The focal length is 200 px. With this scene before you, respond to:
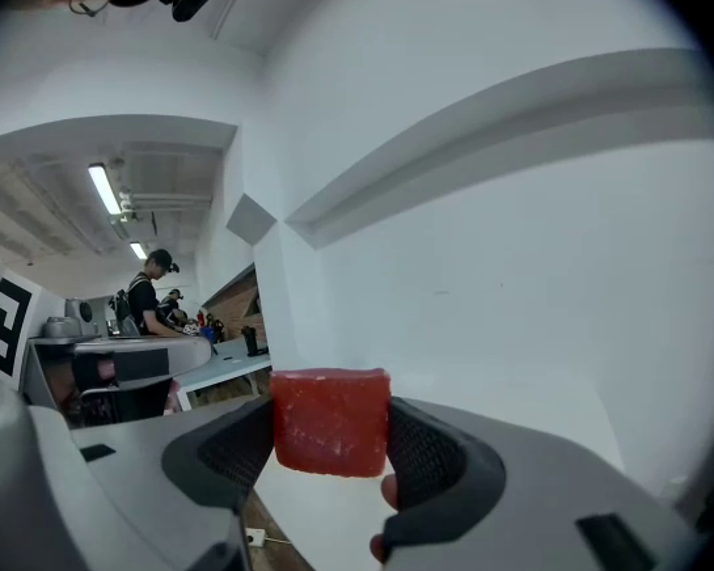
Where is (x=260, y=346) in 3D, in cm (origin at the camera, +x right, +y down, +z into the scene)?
(-75.9, 47.8, 139.8)

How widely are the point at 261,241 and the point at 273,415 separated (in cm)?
111.5

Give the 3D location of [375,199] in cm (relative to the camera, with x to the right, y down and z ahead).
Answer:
(7.1, -31.8, 70.9)

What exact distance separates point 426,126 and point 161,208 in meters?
3.573

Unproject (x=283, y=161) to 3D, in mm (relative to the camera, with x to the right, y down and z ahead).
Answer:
(-343, -608, 841)

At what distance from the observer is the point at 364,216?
751 millimetres

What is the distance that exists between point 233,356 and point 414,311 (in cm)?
133.8

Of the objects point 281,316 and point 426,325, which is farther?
point 281,316

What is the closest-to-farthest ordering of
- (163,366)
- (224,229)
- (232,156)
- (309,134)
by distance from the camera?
1. (163,366)
2. (309,134)
3. (232,156)
4. (224,229)

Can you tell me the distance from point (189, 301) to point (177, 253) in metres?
1.365

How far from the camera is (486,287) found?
0.497 metres

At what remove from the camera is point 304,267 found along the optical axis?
93.2 cm

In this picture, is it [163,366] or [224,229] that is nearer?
[163,366]

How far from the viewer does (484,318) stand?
507mm

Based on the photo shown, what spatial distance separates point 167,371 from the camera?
9.7 cm

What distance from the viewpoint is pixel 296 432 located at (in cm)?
7.8

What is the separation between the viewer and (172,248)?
3.744 metres

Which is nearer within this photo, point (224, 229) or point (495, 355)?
point (495, 355)

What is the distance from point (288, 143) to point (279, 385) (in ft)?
3.464

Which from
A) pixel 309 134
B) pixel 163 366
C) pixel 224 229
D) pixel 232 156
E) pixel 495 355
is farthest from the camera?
pixel 224 229

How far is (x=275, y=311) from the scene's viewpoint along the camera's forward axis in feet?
3.190

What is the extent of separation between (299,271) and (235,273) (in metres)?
1.169

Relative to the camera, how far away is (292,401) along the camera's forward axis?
7.9 centimetres
